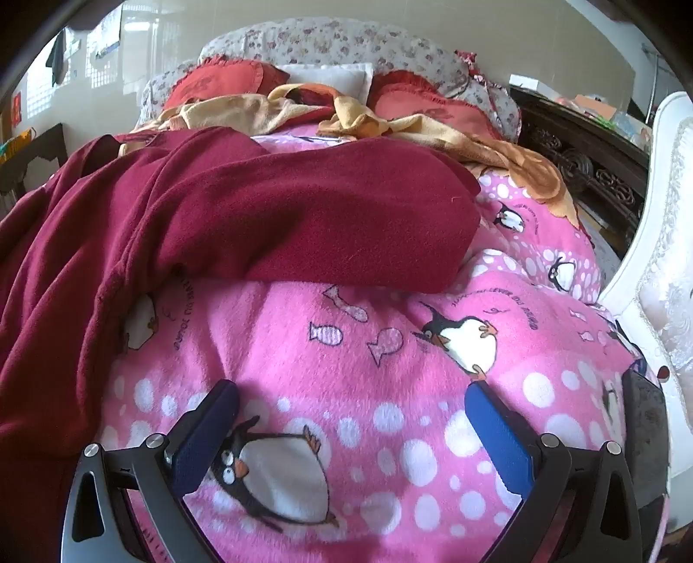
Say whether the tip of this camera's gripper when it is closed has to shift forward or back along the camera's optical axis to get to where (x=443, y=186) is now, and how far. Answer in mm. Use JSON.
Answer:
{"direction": "forward", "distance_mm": 42}

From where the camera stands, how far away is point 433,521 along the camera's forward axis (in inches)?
3.01

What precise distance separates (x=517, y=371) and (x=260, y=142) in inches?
10.01

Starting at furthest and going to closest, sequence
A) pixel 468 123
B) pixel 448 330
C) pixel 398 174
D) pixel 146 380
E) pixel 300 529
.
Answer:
1. pixel 468 123
2. pixel 398 174
3. pixel 448 330
4. pixel 146 380
5. pixel 300 529

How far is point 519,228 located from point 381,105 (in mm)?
543

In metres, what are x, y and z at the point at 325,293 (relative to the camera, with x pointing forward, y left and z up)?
(0.118, 0.010, 0.006)

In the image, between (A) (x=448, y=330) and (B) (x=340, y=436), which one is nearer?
(B) (x=340, y=436)

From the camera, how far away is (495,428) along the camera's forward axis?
78 millimetres

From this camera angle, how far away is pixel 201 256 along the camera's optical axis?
0.108 meters

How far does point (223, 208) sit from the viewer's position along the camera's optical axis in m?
0.103

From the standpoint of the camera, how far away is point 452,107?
55.3cm

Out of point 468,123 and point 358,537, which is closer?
point 358,537

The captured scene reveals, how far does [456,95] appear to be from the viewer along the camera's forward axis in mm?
603

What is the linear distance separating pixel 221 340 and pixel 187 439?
0.178ft

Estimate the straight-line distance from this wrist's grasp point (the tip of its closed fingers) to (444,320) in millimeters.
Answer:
60

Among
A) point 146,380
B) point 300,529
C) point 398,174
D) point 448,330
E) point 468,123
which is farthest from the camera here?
point 468,123

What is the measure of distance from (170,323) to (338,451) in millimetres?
100

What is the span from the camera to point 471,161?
32.5cm

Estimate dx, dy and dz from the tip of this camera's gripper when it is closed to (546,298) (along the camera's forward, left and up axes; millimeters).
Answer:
(6, -125, 42)

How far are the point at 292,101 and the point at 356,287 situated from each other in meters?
0.311

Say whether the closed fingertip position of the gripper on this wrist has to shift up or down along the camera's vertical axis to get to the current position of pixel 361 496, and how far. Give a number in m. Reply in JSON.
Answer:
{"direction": "down", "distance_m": 0.039}

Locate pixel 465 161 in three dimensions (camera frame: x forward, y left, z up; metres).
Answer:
(0.326, -0.174, 0.215)

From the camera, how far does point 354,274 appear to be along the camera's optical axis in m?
0.126

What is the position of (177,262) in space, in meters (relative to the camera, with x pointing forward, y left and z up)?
(0.106, 0.080, 0.021)

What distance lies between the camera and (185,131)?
193 mm

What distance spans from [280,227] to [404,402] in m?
0.095

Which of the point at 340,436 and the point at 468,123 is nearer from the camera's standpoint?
the point at 340,436
